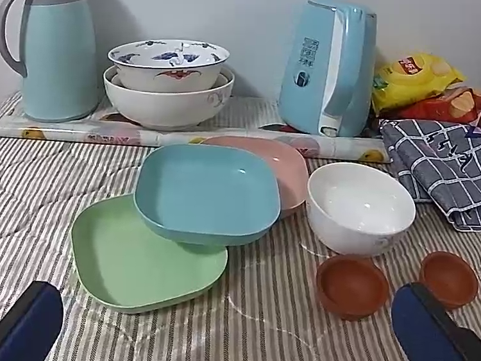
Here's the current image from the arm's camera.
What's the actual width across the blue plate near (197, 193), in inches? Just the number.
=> 6
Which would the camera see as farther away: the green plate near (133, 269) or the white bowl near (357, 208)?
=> white bowl
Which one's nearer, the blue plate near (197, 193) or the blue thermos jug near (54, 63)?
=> blue plate
